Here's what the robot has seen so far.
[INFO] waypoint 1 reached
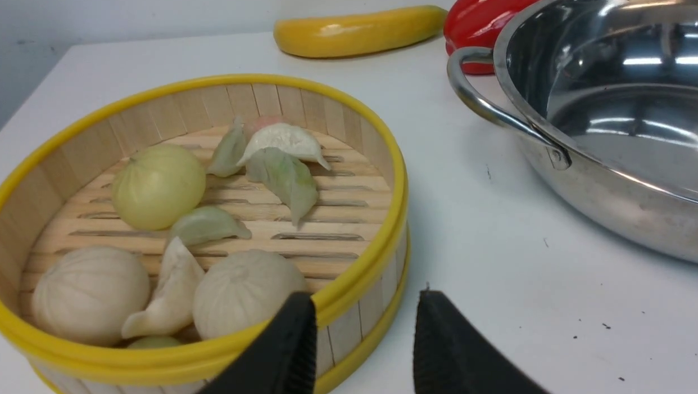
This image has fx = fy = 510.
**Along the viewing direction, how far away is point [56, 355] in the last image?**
About 7.5 inches.

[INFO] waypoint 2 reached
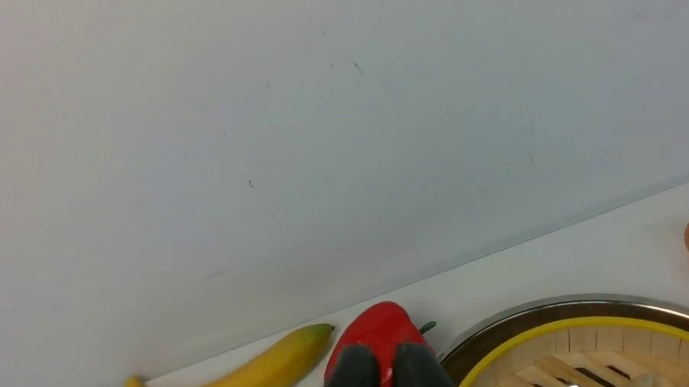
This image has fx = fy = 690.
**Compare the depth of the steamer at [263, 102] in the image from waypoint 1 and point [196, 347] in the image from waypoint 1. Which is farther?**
The steamer at [263, 102] in the image from waypoint 1.

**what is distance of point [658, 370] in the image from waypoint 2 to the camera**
About 17.8 inches.

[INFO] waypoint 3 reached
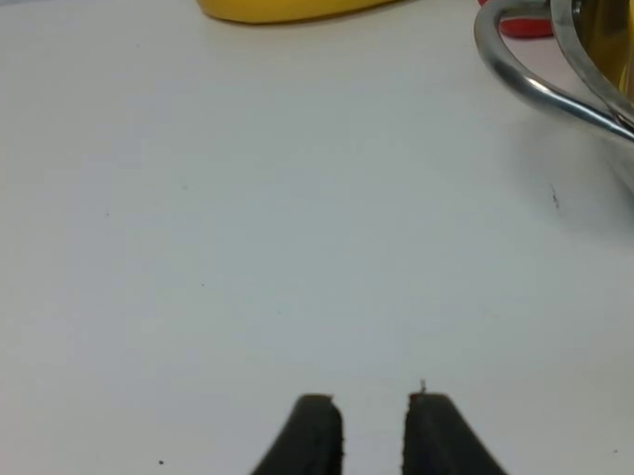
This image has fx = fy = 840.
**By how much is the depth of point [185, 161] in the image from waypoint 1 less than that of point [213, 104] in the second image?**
7.0 inches.

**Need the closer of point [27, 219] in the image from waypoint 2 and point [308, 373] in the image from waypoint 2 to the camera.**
Point [27, 219] in the image from waypoint 2.

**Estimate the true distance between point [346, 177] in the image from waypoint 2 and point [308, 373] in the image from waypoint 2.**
About 6.6 inches.

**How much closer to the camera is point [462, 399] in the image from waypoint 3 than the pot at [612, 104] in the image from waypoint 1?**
4.0 inches.

